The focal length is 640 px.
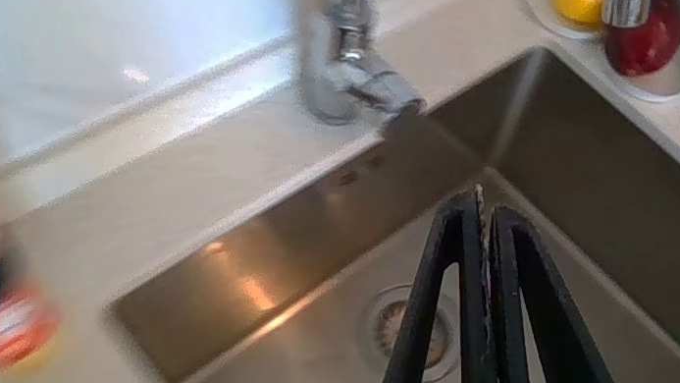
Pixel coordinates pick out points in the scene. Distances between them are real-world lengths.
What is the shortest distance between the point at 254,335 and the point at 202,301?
130mm

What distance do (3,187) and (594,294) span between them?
616 mm

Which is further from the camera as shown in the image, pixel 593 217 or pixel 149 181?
pixel 593 217

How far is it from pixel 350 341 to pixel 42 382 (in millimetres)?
324

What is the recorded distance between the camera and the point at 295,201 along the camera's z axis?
0.548 metres

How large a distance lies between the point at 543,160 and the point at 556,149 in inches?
1.16

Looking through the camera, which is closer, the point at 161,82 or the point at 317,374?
the point at 161,82

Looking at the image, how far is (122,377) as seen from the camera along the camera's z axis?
430mm

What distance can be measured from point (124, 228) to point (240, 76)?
0.156m

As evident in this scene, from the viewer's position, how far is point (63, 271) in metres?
0.473

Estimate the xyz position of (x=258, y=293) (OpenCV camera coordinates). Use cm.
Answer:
(-7.5, 9.7, 61.3)

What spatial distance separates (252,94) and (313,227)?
0.425 ft

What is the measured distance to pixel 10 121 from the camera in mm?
439

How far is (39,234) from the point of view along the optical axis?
19.27 inches

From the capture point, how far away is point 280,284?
2.087 feet

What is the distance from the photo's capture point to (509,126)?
75.3cm

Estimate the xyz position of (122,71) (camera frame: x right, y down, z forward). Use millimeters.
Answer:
(-149, -83, 472)

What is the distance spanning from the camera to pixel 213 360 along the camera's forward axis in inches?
25.53

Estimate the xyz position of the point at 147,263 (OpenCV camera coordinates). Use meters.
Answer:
(-0.138, 0.053, 0.482)

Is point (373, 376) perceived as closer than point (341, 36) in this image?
No

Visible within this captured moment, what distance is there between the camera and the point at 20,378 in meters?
0.425
